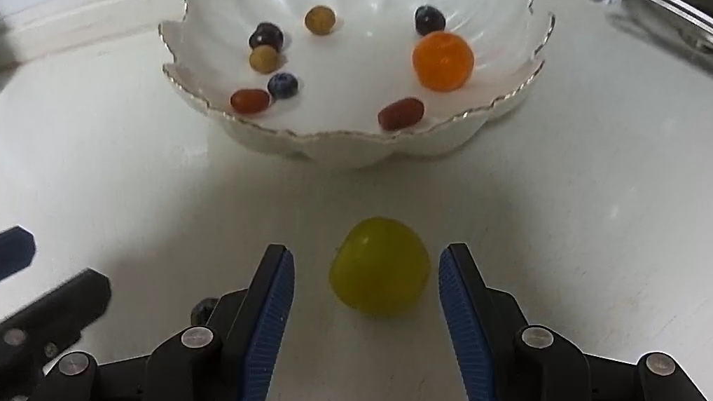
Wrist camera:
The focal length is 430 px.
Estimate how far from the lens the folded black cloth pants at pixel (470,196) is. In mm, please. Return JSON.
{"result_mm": null}
